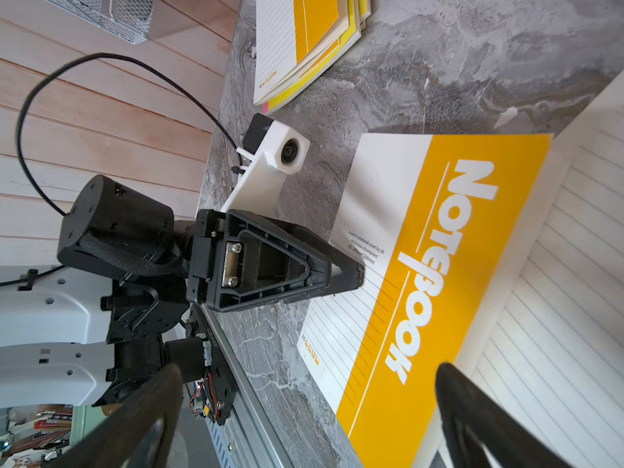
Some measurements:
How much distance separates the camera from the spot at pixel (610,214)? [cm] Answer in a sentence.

The spot at pixel (610,214) sits 12.3 centimeters from the camera.

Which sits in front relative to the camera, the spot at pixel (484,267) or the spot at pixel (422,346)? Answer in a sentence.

From the camera's viewpoint, the closer of the spot at pixel (484,267) and the spot at pixel (422,346) is the spot at pixel (484,267).

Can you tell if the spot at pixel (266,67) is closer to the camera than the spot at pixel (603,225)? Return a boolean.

False

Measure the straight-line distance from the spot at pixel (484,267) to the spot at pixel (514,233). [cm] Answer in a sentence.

A straight line from the spot at pixel (484,267) to the spot at pixel (514,233) would be 2.1 centimeters long.

